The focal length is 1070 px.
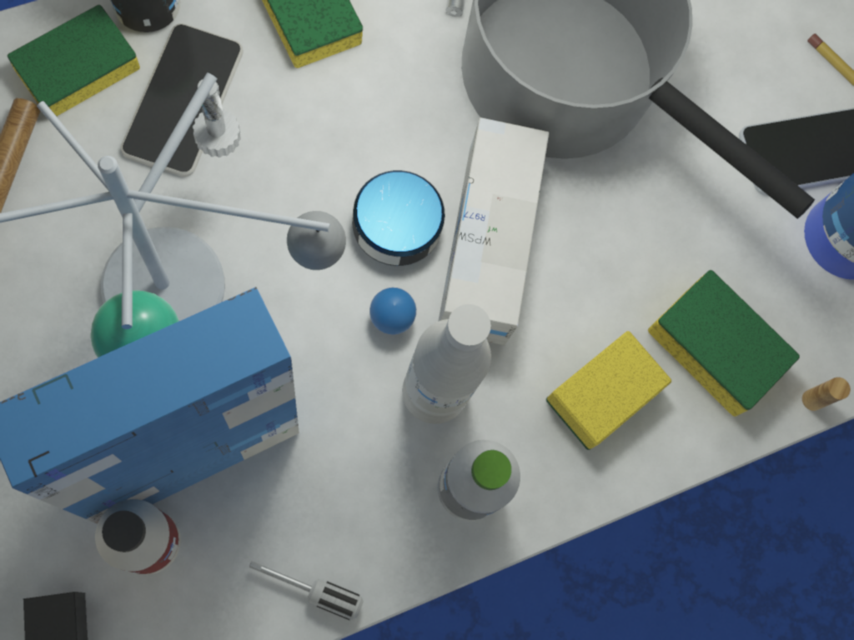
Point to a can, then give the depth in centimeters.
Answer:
[398,217], 97.4 centimeters

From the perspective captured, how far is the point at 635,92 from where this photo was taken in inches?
42.04

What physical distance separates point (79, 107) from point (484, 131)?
0.384 metres

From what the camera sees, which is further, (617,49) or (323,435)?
(617,49)

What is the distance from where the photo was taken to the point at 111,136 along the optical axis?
39.58 inches

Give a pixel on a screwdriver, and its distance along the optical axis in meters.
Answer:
(322, 593), 0.893 meters

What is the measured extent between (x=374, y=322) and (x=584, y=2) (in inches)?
16.11

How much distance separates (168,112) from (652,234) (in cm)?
47.7

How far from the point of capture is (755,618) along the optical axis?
1.734 meters

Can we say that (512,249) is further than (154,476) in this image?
Yes

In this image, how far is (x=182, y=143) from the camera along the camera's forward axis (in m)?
1.001

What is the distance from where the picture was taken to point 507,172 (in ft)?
3.148

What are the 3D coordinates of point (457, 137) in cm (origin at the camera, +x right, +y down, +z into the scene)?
(3.0, -17.7, 104.0)

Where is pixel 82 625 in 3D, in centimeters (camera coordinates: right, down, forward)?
(-28.1, 25.0, 87.2)

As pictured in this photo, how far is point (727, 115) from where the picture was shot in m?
1.076

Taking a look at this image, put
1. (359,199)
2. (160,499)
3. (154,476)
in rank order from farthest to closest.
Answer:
(359,199)
(160,499)
(154,476)

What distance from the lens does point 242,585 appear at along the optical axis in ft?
2.981

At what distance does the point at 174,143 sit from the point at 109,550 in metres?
0.311

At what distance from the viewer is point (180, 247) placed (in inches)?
38.12
